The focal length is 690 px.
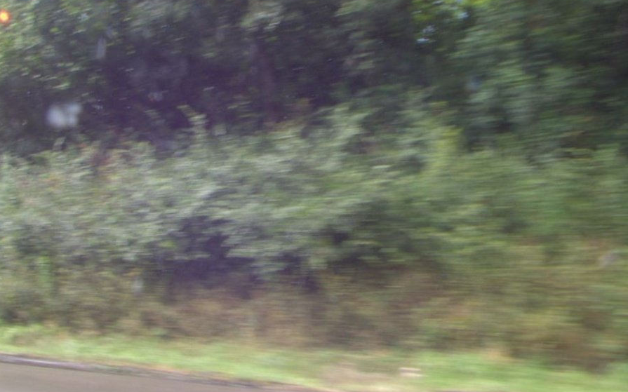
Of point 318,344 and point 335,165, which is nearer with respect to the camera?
point 318,344

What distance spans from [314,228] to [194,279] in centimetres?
319

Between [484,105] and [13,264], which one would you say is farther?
[13,264]

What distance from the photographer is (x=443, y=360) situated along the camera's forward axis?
34.1 ft

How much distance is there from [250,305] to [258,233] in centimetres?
128

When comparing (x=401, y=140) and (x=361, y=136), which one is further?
(x=361, y=136)

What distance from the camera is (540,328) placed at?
9995 millimetres

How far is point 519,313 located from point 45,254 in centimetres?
1014

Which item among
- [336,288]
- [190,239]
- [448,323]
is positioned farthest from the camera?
[190,239]

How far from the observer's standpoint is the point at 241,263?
13.5 meters

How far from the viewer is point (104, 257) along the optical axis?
13951 mm

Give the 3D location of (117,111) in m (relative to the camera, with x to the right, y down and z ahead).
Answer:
(-6.30, -2.59, 21.73)

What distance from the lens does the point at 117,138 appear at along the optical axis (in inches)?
804

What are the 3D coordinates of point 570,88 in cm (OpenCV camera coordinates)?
(435, -174, 1267)

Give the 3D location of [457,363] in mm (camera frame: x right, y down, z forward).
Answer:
(2063, 2351, 10194)

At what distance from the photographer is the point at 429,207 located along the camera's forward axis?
12.4 m

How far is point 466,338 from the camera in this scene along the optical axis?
34.9 feet

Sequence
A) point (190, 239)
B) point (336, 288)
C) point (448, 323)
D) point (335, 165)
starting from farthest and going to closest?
1. point (190, 239)
2. point (335, 165)
3. point (336, 288)
4. point (448, 323)

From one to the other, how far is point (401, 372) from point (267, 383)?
2179 mm

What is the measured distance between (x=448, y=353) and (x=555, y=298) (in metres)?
1.72

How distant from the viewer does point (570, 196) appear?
1145 centimetres

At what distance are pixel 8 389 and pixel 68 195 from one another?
7.82m

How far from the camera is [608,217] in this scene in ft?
37.3
